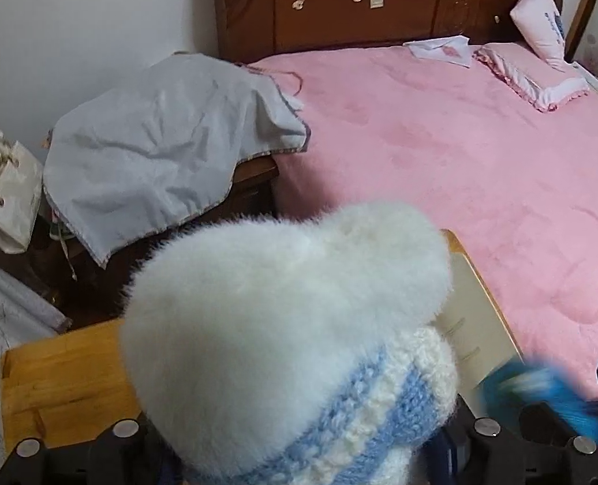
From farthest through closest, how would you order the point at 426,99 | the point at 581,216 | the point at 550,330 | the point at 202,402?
1. the point at 426,99
2. the point at 581,216
3. the point at 550,330
4. the point at 202,402

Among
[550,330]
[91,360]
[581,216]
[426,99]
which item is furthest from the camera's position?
[426,99]

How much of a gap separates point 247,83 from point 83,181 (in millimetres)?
339

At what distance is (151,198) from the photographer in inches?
21.44

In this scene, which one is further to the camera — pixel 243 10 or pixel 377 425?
pixel 243 10

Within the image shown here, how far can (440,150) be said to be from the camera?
2.043 ft

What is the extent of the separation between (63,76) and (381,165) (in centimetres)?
70.6

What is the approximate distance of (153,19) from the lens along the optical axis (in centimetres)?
61.3

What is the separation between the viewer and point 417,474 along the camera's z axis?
0.075 m

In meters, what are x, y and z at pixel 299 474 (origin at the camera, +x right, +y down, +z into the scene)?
(0.000, 0.047, 0.061)

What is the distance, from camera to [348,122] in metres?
0.656

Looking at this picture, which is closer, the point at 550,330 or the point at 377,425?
the point at 377,425

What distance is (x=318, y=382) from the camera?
0.206 feet

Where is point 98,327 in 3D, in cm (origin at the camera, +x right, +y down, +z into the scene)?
(-21.5, 8.8, 32.9)

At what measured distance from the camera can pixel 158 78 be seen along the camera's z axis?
2.020ft

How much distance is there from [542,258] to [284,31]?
71.9cm

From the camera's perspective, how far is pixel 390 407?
0.220ft

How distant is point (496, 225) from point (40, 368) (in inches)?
26.73

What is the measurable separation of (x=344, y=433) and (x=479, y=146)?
71.4cm

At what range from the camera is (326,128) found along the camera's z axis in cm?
64.3

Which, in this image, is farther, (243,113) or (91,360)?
(243,113)

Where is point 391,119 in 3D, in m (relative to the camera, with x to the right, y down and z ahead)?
(0.183, -0.249, 0.667)

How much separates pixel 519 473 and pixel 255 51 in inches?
34.40
